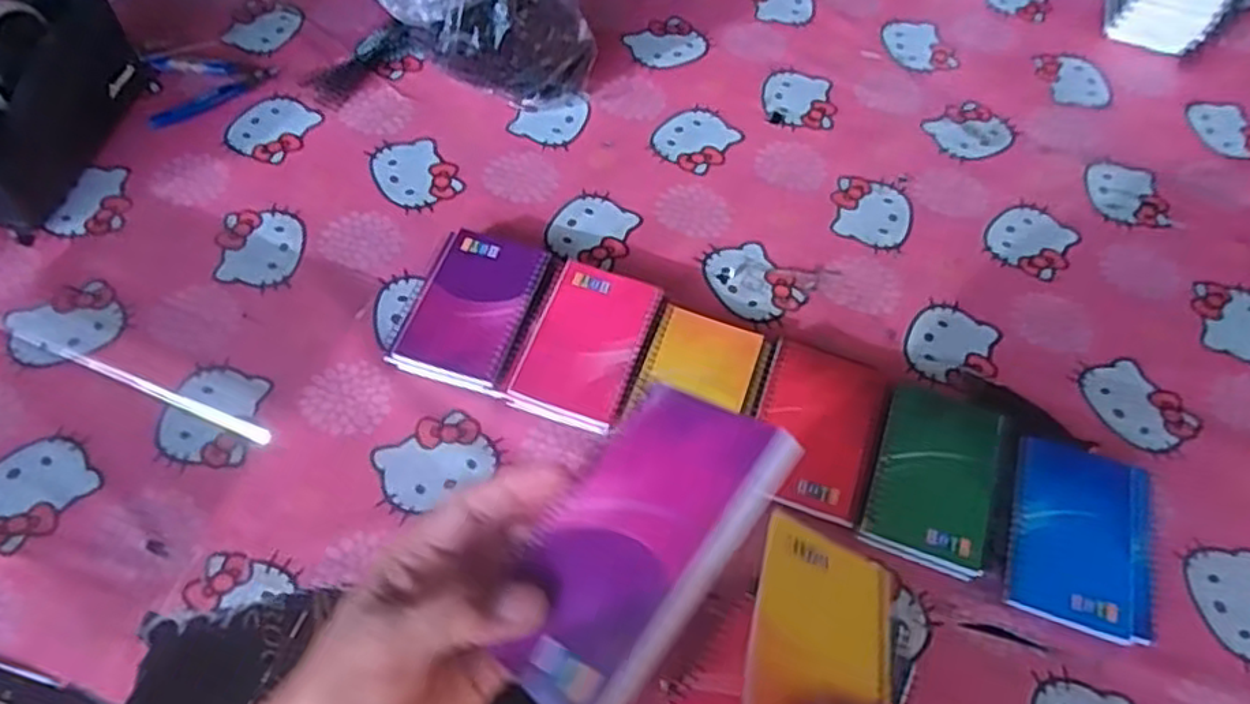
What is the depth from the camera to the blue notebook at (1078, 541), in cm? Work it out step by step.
Edge pixels: (1078, 449), (1078, 630)
Real span across the line of sight ≈ 12.9 cm
Span in the image = 630 − 449 = 181 px
Focal length ≈ 830 px
Depth = focal length × real span ÷ span in the image = 830 × 12.9 ÷ 181 = 59.2 cm
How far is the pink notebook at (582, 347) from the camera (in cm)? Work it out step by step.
Edge pixels: (610, 272), (554, 420)
Real span across the line of sight ≈ 12.4 cm
Span in the image = √((610 − 554)² + (420 − 272)²) = 158 px
Depth = focal length × real span ÷ span in the image = 830 × 12.4 ÷ 158 = 65.1 cm
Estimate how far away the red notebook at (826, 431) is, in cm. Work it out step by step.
Edge pixels: (840, 356), (796, 509)
Real span across the line of sight ≈ 11.8 cm
Span in the image = √((840 − 796)² + (509 − 356)²) = 159 px
Depth = focal length × real span ÷ span in the image = 830 × 11.8 ÷ 159 = 61.6 cm
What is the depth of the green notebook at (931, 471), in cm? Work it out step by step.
Edge pixels: (962, 401), (920, 564)
Real span across the line of sight ≈ 12.3 cm
Span in the image = √((962 − 920)² + (564 − 401)²) = 168 px
Depth = focal length × real span ÷ span in the image = 830 × 12.3 ÷ 168 = 60.8 cm
